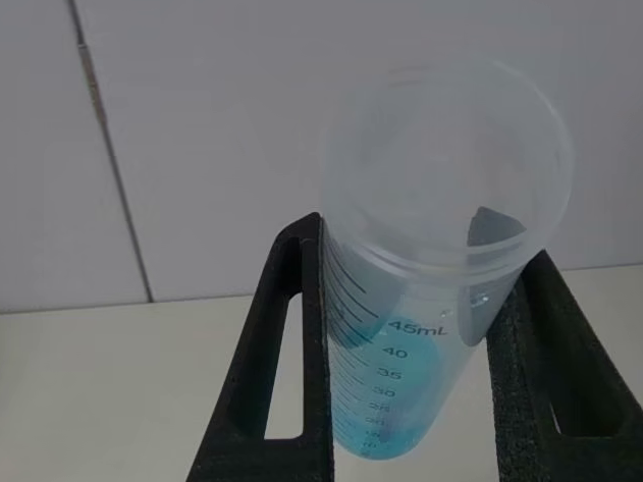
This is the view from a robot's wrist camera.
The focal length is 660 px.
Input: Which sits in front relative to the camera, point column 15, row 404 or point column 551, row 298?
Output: point column 551, row 298
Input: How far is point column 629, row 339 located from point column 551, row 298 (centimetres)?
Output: 40.3
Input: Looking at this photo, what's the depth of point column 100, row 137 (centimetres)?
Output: 37.1
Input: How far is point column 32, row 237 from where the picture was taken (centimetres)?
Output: 41.8
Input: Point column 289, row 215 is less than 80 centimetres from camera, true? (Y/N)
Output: Y
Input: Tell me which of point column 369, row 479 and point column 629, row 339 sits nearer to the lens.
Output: point column 369, row 479
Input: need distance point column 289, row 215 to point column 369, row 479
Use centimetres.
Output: 17.0
